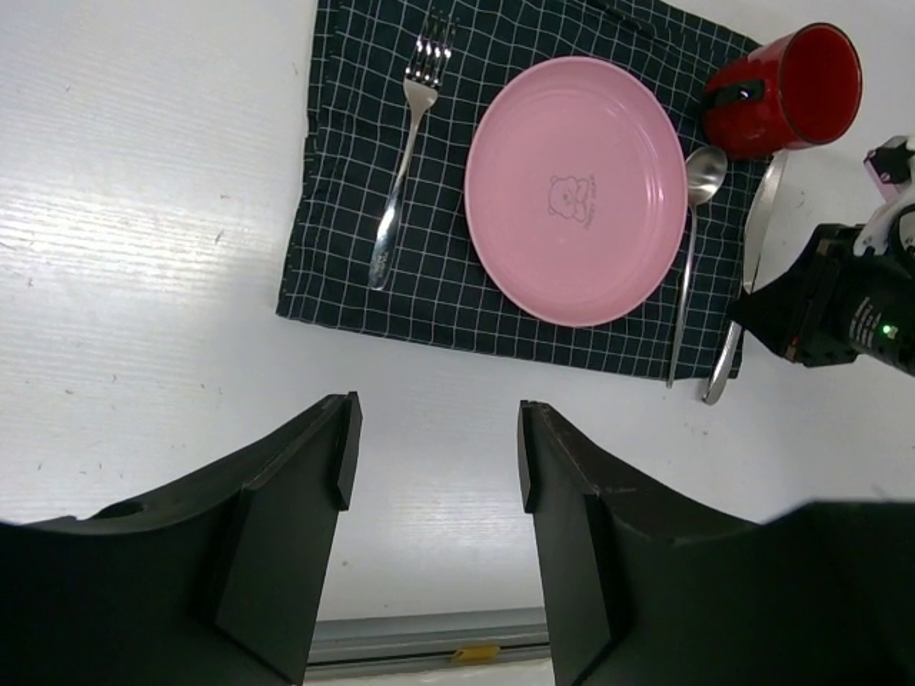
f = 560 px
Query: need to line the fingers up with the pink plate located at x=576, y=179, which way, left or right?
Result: right
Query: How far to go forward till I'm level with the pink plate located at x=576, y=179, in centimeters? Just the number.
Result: 30.1
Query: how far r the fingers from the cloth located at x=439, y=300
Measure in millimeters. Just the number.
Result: 266
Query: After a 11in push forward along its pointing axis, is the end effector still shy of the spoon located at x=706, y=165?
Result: yep
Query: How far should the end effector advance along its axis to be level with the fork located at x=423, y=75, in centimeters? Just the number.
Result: 31.3
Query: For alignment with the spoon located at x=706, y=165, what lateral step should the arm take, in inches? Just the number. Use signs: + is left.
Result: -8.4
